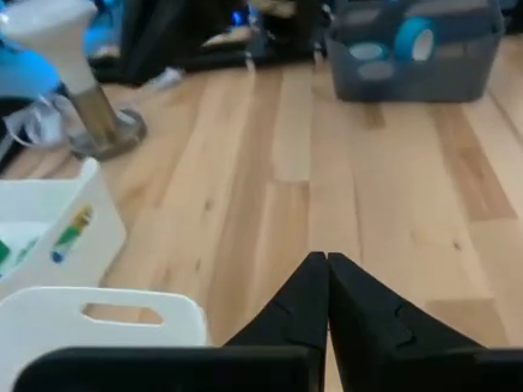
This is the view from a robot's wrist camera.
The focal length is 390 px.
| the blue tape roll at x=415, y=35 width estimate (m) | 0.045 |
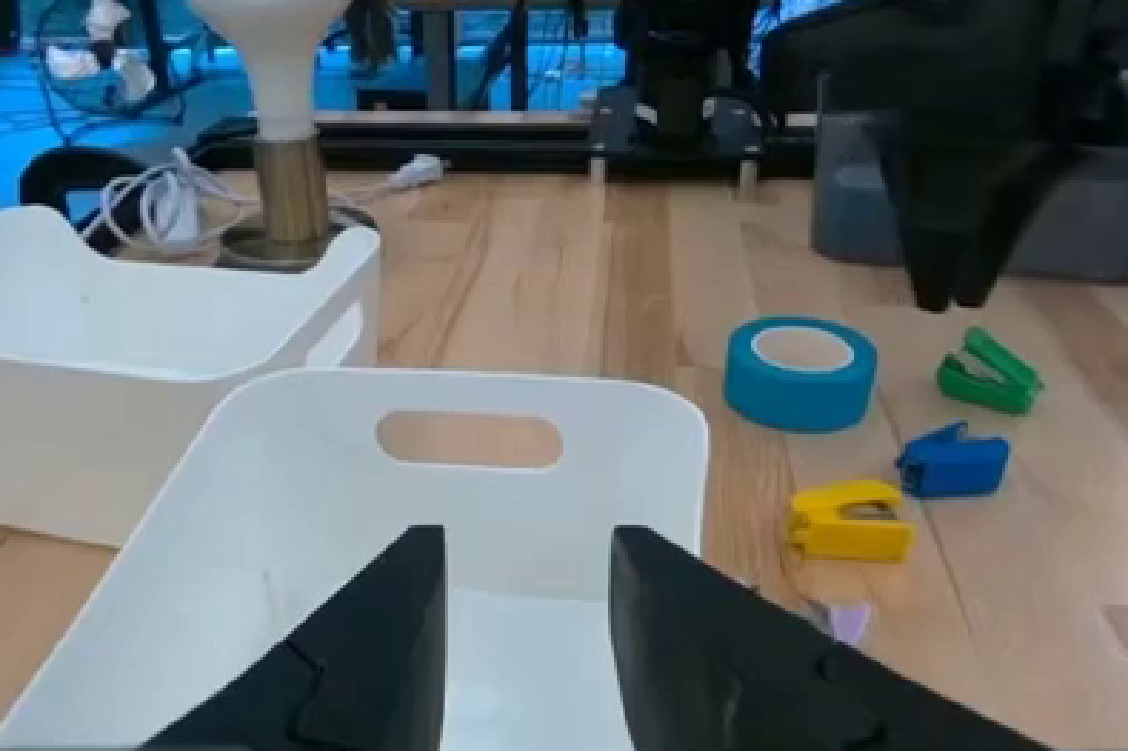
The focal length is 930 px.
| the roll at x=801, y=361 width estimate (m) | 0.059 |
